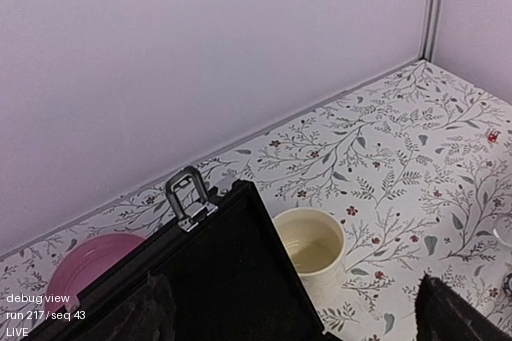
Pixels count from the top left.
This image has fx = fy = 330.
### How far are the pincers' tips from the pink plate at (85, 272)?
44.0 centimeters

